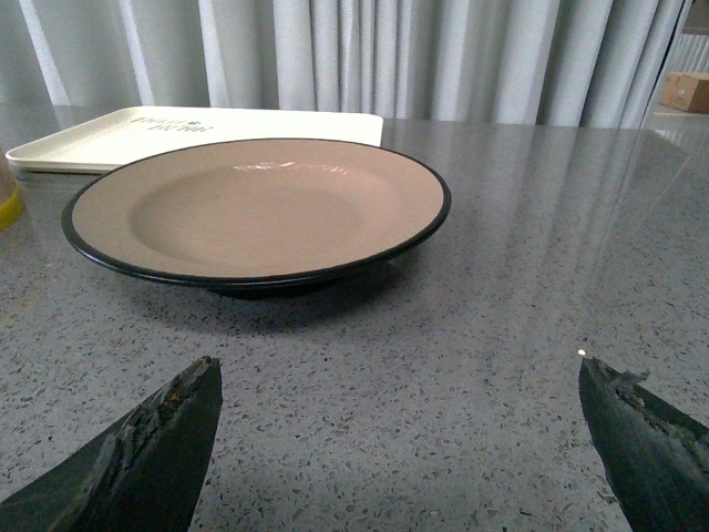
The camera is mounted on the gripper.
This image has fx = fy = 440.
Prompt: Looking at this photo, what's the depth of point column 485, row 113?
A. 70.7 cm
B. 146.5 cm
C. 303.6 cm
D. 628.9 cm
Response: A

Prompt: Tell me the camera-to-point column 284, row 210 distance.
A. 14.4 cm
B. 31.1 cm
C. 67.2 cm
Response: B

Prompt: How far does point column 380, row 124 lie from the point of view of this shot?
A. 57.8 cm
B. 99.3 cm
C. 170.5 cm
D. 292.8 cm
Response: A

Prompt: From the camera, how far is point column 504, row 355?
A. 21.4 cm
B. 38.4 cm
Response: A

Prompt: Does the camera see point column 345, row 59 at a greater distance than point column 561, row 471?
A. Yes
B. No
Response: A

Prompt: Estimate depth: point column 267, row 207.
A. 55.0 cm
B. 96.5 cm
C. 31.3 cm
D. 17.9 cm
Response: C

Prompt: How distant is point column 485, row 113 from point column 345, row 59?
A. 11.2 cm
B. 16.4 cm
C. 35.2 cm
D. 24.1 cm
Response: D

